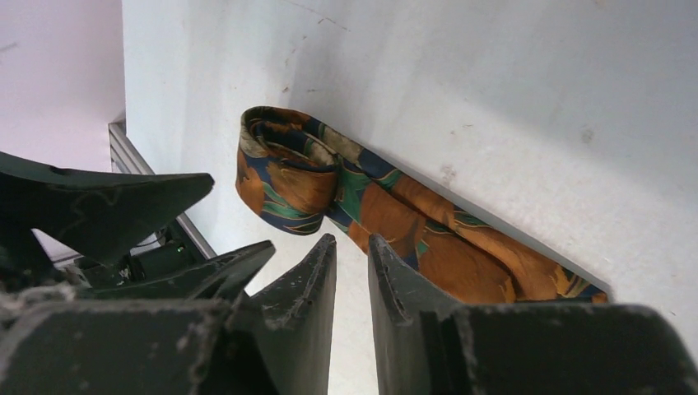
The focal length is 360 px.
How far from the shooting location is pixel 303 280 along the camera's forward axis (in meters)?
0.095

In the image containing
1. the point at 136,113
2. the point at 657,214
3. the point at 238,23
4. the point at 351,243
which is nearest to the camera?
the point at 657,214

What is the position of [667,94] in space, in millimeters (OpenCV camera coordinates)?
(121, -40, 135)

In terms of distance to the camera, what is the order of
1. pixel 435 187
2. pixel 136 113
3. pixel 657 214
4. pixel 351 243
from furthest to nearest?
pixel 136 113 → pixel 351 243 → pixel 435 187 → pixel 657 214

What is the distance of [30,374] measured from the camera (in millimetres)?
31

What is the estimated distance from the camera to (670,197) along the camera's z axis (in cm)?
14.1

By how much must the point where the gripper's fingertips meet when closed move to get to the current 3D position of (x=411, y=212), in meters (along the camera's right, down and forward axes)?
(0.037, -0.009, 0.067)

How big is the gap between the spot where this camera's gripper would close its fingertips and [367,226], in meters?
0.089

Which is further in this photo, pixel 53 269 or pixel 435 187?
pixel 435 187

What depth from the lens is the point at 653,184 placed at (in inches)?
5.66

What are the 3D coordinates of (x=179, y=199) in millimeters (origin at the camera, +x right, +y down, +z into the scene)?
(-105, 1, 214)

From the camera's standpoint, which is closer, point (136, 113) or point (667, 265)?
point (667, 265)

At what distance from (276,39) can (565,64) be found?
207 mm

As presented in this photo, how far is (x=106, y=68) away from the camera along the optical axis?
1.847 ft

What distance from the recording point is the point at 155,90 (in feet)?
1.485

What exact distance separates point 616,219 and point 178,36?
422mm

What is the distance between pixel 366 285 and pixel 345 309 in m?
0.040

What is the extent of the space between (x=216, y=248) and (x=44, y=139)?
38.3 cm

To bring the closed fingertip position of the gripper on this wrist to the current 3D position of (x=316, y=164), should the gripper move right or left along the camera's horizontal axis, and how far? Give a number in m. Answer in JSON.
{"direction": "left", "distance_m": 0.025}

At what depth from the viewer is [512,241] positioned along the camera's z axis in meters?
0.182

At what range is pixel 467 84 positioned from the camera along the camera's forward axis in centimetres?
18.6

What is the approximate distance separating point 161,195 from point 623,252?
237 mm

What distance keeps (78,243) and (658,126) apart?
10.75 inches

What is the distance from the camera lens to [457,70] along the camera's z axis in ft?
0.614

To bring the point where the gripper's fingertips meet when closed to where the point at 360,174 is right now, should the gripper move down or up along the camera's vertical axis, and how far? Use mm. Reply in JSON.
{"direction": "up", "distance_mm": 34}

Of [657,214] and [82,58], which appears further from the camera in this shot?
[82,58]

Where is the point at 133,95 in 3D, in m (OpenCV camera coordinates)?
(-0.315, -0.148, 0.506)
